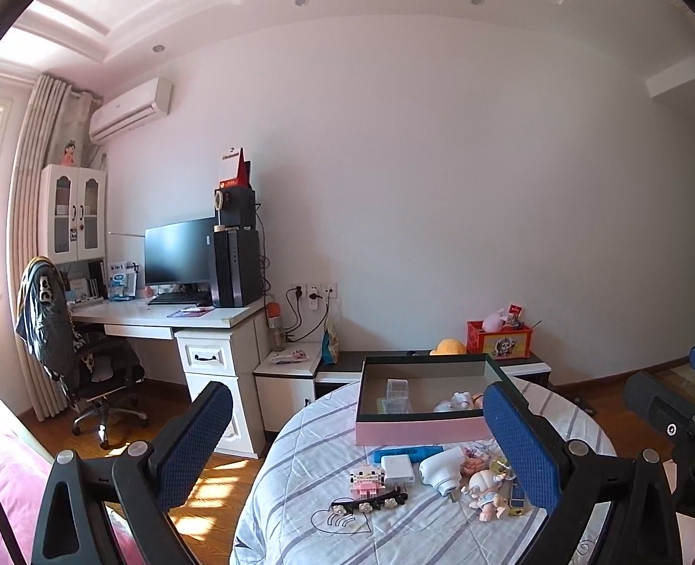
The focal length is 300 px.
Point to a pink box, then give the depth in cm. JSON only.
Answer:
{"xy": [421, 427], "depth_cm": 41.1}

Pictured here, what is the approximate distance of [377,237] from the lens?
162.5cm

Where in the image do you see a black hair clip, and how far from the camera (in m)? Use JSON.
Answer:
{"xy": [369, 503], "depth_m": 0.288}

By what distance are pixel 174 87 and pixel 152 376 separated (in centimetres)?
221.8

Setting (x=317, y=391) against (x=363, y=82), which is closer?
(x=317, y=391)

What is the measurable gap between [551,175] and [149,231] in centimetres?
252.9

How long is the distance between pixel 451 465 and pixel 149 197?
7.374 feet

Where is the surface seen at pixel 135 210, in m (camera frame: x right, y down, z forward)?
(-1.545, -0.540, 1.763)

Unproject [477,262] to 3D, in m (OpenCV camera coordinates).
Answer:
(0.731, -0.117, 1.590)

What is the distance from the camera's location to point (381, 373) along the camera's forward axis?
2.115 ft

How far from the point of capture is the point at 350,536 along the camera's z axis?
244 millimetres

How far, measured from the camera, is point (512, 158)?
1.51 metres

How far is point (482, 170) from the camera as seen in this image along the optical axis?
1534 millimetres

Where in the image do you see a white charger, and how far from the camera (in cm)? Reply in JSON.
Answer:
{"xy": [397, 469], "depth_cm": 33.7}

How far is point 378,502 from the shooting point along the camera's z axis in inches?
11.48

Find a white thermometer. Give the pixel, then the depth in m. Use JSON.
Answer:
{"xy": [441, 469], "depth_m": 0.308}

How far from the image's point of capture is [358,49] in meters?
1.51

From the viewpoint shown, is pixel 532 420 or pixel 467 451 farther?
pixel 467 451

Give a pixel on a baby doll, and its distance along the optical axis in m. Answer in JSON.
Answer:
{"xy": [487, 489], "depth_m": 0.272}

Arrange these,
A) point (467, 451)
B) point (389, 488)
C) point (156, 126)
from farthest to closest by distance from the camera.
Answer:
point (156, 126) → point (467, 451) → point (389, 488)

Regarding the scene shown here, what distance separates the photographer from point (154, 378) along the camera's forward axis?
1.93 m

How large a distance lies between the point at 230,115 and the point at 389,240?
1.30 m

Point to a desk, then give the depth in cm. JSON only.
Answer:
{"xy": [166, 317], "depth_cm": 125.2}
